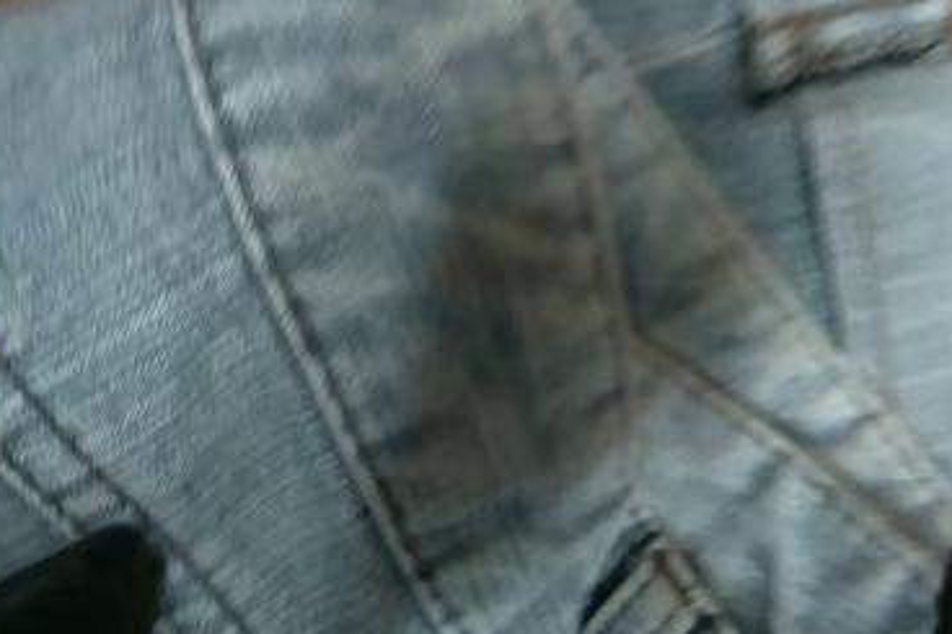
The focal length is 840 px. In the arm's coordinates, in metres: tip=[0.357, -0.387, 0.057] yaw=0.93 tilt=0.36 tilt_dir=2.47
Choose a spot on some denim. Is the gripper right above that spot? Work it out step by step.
Denim: pixel (358, 254)
Going straight down, the gripper lands at: (538, 431)
Error right in the image: about -0.033 m
Error up in the image: about 0.033 m
Image right, in the arm's axes = (cos(yaw), sin(yaw)) = (cos(0.93), sin(0.93)) = (0.598, 0.802)
Image up, in the arm's axes = (-sin(yaw), cos(yaw)) = (-0.802, 0.598)
Move = error right * image right + error up * image up = -0.033 * (0.598, 0.802) + 0.033 * (-0.802, 0.598) = (-0.046, -0.007) m
New position = tip + move = (0.357, -0.387) + (-0.046, -0.007) = (0.311, -0.394) m
Length of the move = sqrt((-0.046)^2 + (-0.007)^2) = 0.047 m
Lined up (within 0.02 m)? 0.047 >= 0.02, so no
